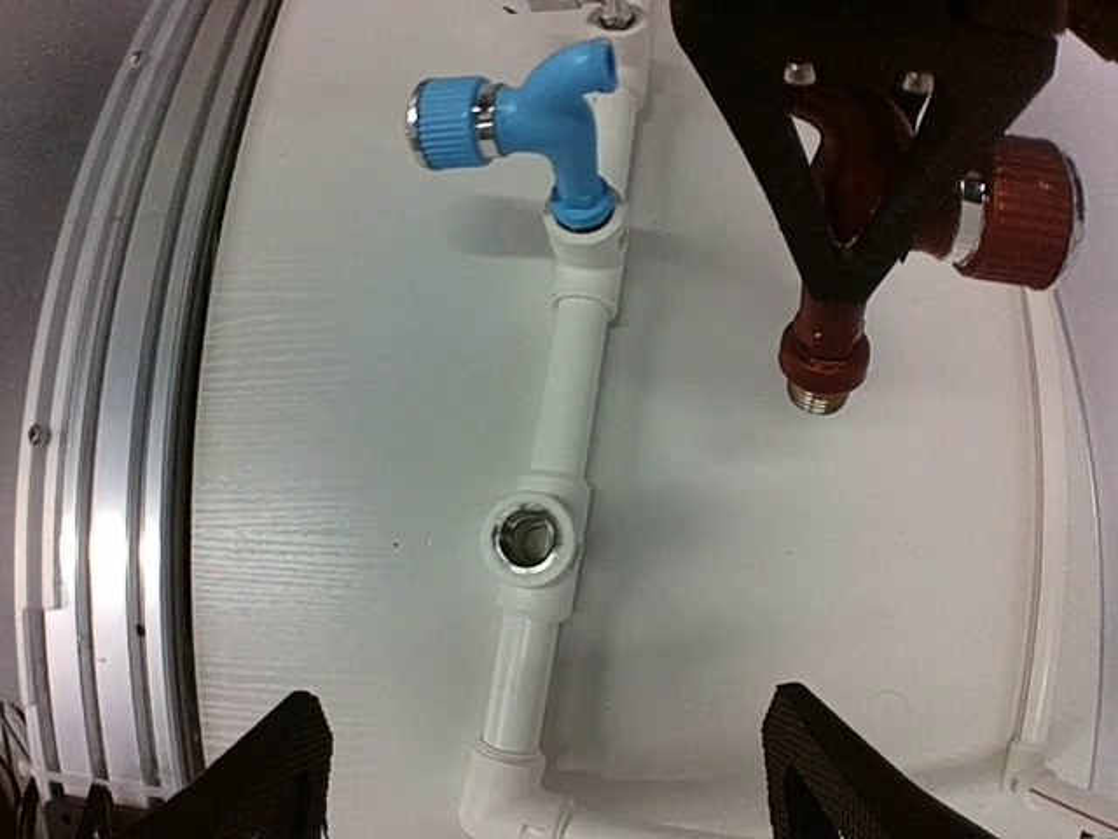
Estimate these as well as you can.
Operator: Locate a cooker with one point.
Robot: Can't see any cooker.
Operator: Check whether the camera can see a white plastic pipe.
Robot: Yes.
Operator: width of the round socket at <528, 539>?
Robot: 4 cm.
